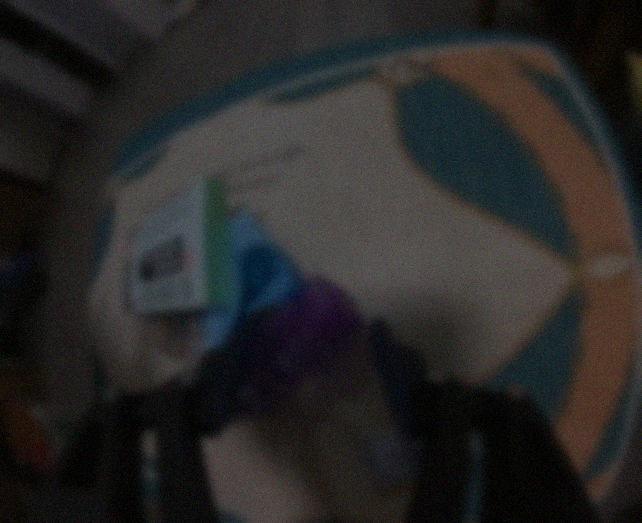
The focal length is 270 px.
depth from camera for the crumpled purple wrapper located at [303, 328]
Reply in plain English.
The crumpled purple wrapper located at [303, 328] sits 0.113 m from the camera.

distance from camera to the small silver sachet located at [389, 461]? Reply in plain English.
Judging by eye, the small silver sachet located at [389, 461] is 0.107 m from the camera.

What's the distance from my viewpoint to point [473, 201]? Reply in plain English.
Point [473, 201] lies at roughly 0.124 m from the camera.

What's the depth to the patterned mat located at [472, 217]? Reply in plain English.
From the viewpoint of this photo, the patterned mat located at [472, 217] is 0.123 m away.

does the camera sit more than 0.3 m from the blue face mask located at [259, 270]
no

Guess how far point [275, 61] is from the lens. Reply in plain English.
Seen from the camera, point [275, 61] lies at a depth of 0.526 m.

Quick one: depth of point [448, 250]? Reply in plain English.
The distance from the camera to point [448, 250] is 0.126 m.

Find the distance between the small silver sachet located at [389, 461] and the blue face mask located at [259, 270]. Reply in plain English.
Taking depth into account, the small silver sachet located at [389, 461] and the blue face mask located at [259, 270] are 0.117 m apart.

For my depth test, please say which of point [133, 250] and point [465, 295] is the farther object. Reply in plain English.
Between point [465, 295] and point [133, 250], the one that lies farther from the camera is point [133, 250].

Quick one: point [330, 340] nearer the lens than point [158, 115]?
yes

